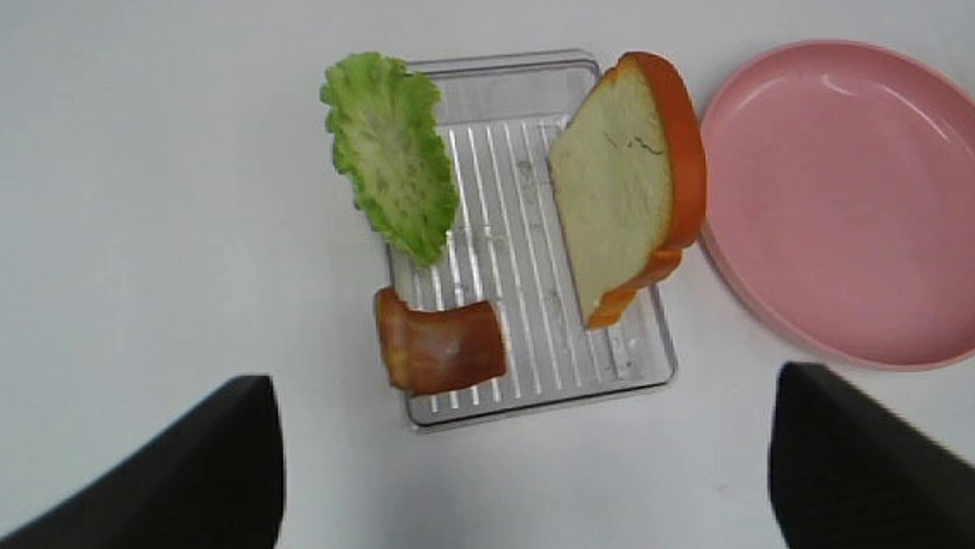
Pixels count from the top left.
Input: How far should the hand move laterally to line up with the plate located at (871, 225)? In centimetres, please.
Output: 21.7cm to the right
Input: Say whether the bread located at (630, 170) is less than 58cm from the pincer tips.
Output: Yep
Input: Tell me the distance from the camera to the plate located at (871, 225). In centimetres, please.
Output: Approx. 51.6cm
